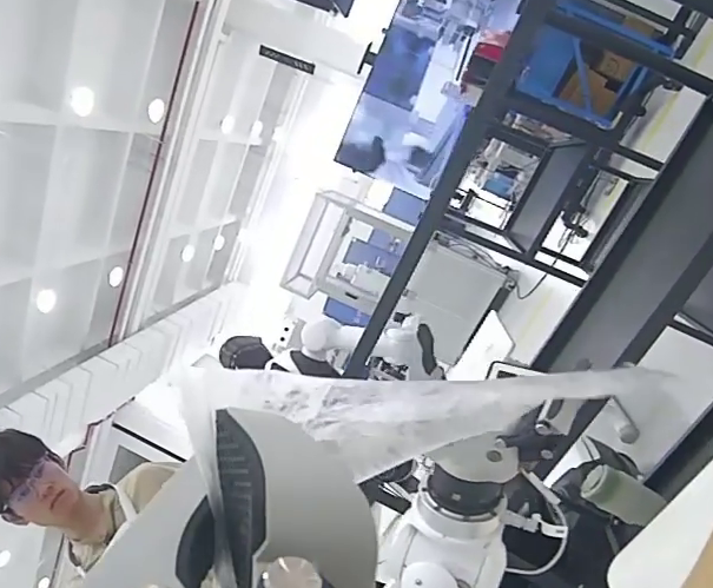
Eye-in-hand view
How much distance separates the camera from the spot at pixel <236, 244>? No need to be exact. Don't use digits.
Six hundred twenty-three centimetres.
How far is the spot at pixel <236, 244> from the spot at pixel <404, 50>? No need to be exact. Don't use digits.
Two hundred ninety-eight centimetres.
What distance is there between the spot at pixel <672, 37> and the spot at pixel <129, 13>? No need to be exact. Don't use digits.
Three hundred fifty-eight centimetres.
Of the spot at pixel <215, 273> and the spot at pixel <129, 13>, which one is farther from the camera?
The spot at pixel <215, 273>.
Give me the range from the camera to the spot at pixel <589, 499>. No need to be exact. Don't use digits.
One hundred twelve centimetres.
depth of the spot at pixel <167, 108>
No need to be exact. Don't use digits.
Five hundred eighteen centimetres.
